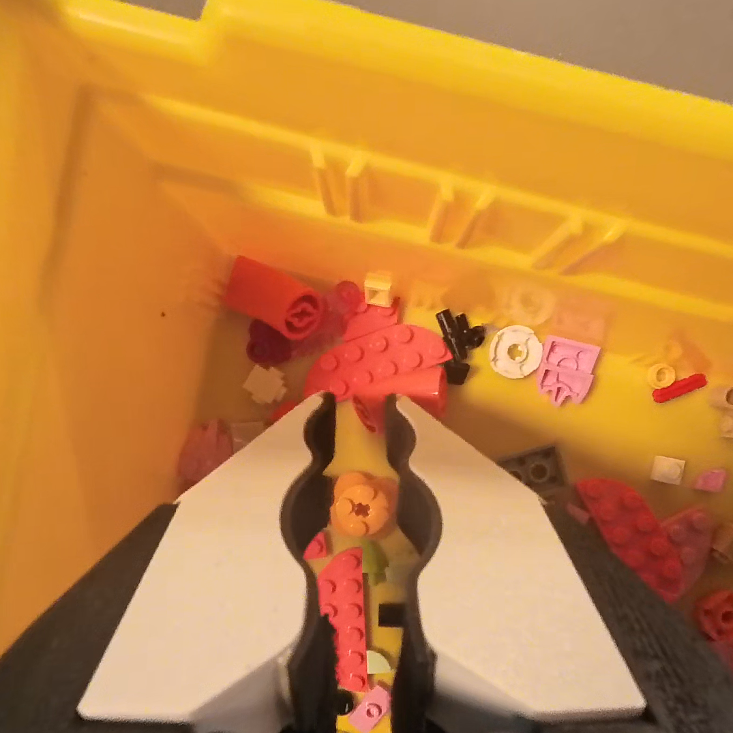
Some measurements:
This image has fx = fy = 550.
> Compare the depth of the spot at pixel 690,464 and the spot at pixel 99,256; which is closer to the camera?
the spot at pixel 99,256
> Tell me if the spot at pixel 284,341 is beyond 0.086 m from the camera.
yes
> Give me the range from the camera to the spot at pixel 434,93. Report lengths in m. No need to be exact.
about 0.08 m
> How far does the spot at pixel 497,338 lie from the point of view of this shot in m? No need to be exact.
about 0.17 m
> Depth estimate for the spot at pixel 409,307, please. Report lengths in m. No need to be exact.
about 0.18 m
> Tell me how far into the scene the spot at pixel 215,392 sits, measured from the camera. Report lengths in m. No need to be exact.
about 0.18 m
